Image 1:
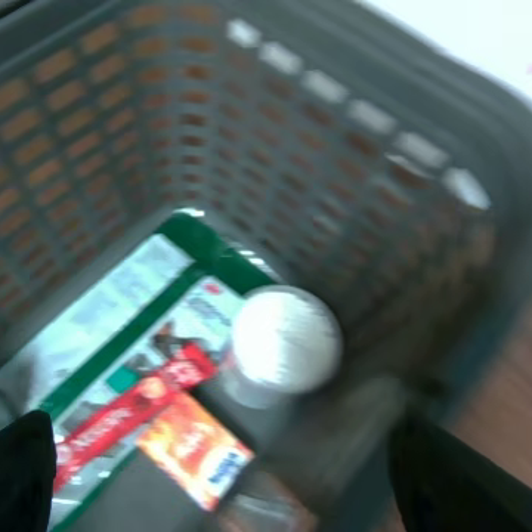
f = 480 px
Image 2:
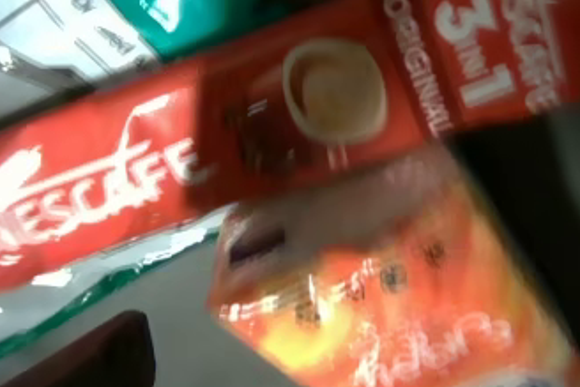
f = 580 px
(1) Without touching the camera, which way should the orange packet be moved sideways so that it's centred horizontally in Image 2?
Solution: left
